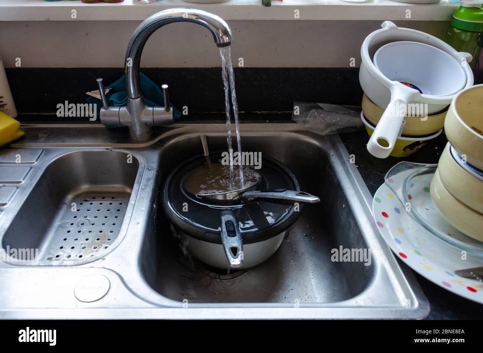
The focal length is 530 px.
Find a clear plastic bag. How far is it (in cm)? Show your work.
Position in the image: (327, 117)
Edge pixels: (291, 113), (363, 122)
Size in the image = √((363 - 291)² + (122 - 113)²) = 73 px
True size ≈ 14.4 cm
Depth = focal length × true size / size in the image = 530 × 14.4 / 73 = 104.5 cm
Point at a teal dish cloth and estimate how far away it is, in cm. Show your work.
Position in the image: (122, 95)
Edge pixels: (89, 96), (178, 110)
Size in the image = √((178 - 89)² + (110 - 96)²) = 90 px
True size ≈ 17.6 cm
Depth = focal length × true size / size in the image = 530 × 17.6 / 90 = 103.6 cm
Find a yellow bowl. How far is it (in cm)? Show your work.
Position in the image: (402, 141)
Edge pixels: (365, 130), (423, 145)
Size in the image = √((423 - 365)² + (145 - 130)²) = 60 px
True size ≈ 10.6 cm
Depth = focal length × true size / size in the image = 530 × 10.6 / 60 = 93.6 cm
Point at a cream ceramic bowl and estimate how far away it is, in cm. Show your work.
Position in the image: (410, 123)
Edge pixels: (362, 109), (442, 128)
Size in the image = √((442 - 362)² + (128 - 109)²) = 82 px
True size ≈ 13.8 cm
Depth = focal length × true size / size in the image = 530 × 13.8 / 82 = 89.2 cm
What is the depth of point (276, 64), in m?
1.060
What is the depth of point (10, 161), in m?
0.964
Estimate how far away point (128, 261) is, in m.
0.783
